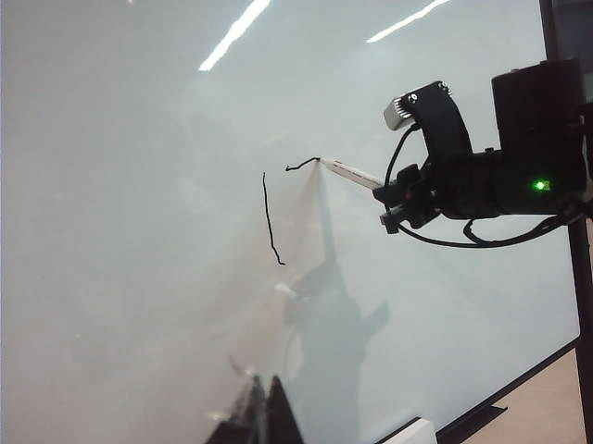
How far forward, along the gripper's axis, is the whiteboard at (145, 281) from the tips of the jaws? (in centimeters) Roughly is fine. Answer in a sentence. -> The axial distance from the jaws to the whiteboard at (145, 281) is 31 centimeters.
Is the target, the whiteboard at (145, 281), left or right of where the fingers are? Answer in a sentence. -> From the hand's current position, the whiteboard at (145, 281) is to the left.
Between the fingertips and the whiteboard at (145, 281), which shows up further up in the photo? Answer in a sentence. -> In the photo, the whiteboard at (145, 281) appears further up.
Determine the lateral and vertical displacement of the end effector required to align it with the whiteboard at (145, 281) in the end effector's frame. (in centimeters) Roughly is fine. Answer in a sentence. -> To center the whiteboard at (145, 281) on the tool axis, the gripper moves 17 centimeters left and 20 centimeters down.
